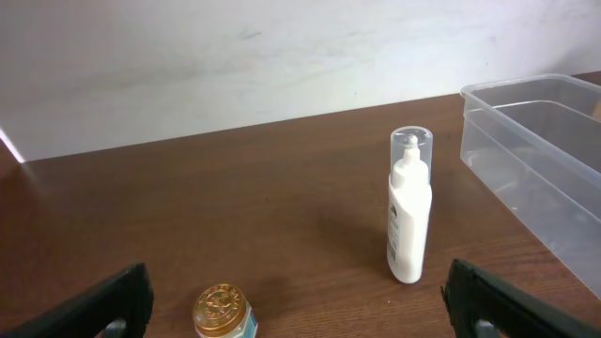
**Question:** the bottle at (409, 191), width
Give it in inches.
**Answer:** 1.2 in.

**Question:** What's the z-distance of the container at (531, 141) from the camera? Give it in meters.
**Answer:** 0.272 m.

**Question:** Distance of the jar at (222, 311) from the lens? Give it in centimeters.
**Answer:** 22.0 cm.

